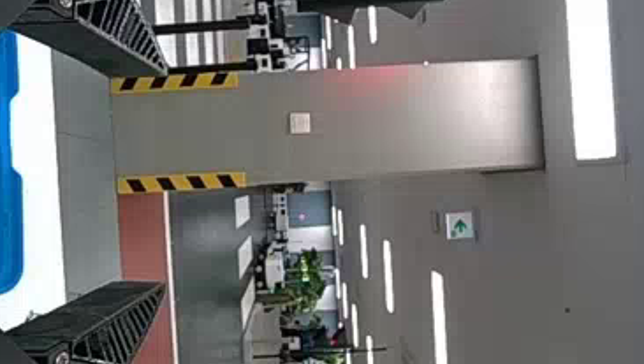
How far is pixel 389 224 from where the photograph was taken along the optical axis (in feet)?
21.735

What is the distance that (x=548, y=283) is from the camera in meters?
2.506

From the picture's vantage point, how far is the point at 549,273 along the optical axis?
2487 mm

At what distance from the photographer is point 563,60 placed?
7.346 ft

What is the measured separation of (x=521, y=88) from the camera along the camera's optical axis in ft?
8.080

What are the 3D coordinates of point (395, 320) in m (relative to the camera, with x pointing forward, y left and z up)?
(6.534, -1.230, -2.365)

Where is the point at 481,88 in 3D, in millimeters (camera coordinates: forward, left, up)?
(2448, -1003, 591)

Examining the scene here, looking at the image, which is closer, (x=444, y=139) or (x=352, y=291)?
(x=444, y=139)

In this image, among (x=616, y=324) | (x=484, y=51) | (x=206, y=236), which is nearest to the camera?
(x=616, y=324)

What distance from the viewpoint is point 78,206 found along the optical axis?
1886 millimetres

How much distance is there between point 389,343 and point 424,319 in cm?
226.8

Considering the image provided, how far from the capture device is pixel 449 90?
7.991ft

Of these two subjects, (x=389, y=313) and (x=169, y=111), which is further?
(x=389, y=313)

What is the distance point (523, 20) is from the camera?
260.1 cm

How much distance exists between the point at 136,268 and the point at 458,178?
9.750 feet

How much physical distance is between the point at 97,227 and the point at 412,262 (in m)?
4.330

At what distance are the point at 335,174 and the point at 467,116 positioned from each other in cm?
91.2

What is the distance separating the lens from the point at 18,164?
0.473 meters

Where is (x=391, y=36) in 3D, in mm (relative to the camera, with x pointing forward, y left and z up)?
(5673, -1022, 2168)

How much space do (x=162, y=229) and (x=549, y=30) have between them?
10.500ft

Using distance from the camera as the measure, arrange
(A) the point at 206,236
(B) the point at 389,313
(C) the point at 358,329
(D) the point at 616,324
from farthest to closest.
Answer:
(C) the point at 358,329, (B) the point at 389,313, (A) the point at 206,236, (D) the point at 616,324

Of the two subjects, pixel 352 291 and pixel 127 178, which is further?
pixel 352 291

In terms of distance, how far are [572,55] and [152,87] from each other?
8.068ft
